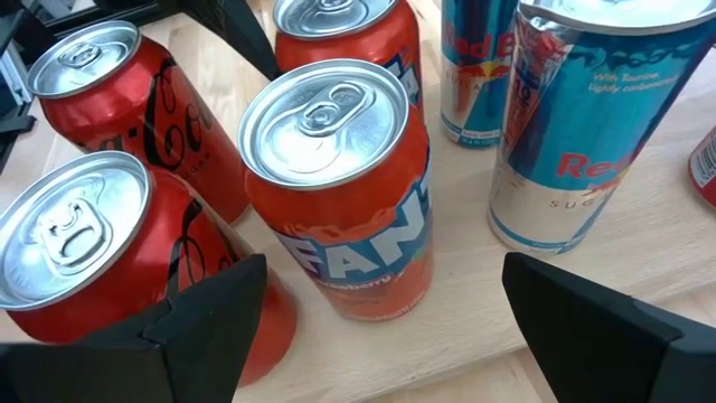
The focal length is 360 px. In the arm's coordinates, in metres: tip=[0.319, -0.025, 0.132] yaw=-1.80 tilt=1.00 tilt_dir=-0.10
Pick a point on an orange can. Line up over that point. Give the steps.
Orange can: at (333, 146)
Going straight down, the gripper lands at: (413, 350)
Error right in the picture ≈ -0.012 m
Error up in the picture ≈ 0.029 m
Picture right, in the arm's axes = (cos(yaw), sin(yaw)) = (cos(-1.80), sin(-1.80)) = (-0.227, -0.974)
Picture up, in the arm's axes = (-sin(yaw), cos(yaw)) = (0.974, -0.227)
Move = error right × picture right + error up × picture up = -0.012 × (-0.227, -0.974) + 0.029 × (0.974, -0.227) = (0.031, 0.005) m
New position = tip + move = (0.319, -0.025) + (0.031, 0.005) = (0.350, -0.020) m
Length of the move = √(0.031² + 0.005²) = 0.031 m
Already lined up (within 0.02 m)? 0.031 ≥ 0.02, so no
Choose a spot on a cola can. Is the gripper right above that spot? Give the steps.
Cola can: at (115, 239)
Going straight down, the gripper lands at: (413, 350)
Error right in the picture ≈ -0.076 m
Error up in the picture ≈ 0.003 m
Picture right, in the arm's axes = (cos(yaw), sin(yaw)) = (cos(-1.80), sin(-1.80)) = (-0.227, -0.974)
Picture up, in the arm's axes = (-sin(yaw), cos(yaw)) = (0.974, -0.227)
Move = error right × picture right + error up × picture up = -0.076 × (-0.227, -0.974) + 0.003 × (0.974, -0.227) = (0.020, 0.073) m
New position = tip + move = (0.319, -0.025) + (0.020, 0.073) = (0.339, 0.048) m
Length of the move = √(0.020² + 0.073²) = 0.076 m
Lined up (within 0.02 m)? 0.076 ≥ 0.02, so no
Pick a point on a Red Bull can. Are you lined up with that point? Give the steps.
Red Bull can: at (610, 55)
Going straight down, the gripper lands at: (413, 350)
Error right in the picture ≈ 0.067 m
Error up in the picture ≈ 0.041 m
Picture right, in the arm's axes = (cos(yaw), sin(yaw)) = (cos(-1.80), sin(-1.80)) = (-0.227, -0.974)
Picture up, in the arm's axes = (-sin(yaw), cos(yaw)) = (0.974, -0.227)
Move = error right × picture right + error up × picture up = 0.067 × (-0.227, -0.974) + 0.041 × (0.974, -0.227) = (0.025, -0.075) m
New position = tip + move = (0.319, -0.025) + (0.025, -0.075) = (0.344, -0.100) m
Length of the move = √(0.025² + (-0.075)²) = 0.079 m
Lined up (within 0.02 m)? 0.079 ≥ 0.02, so no
